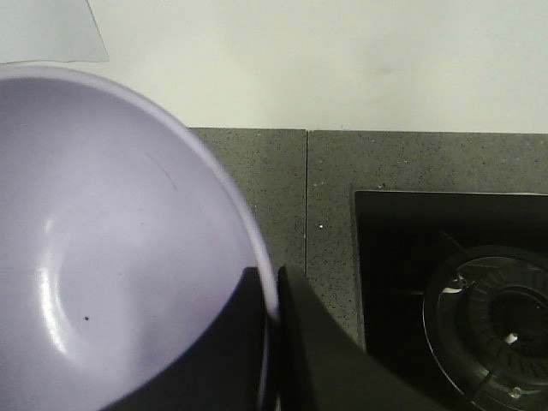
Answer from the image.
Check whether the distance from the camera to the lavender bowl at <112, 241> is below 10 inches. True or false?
true
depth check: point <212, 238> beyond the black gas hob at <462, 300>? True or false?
false
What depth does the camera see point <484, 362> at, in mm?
~386 millimeters
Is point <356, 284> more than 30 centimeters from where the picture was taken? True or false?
true
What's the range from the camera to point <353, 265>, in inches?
~18 inches
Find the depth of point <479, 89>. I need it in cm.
~51 centimeters
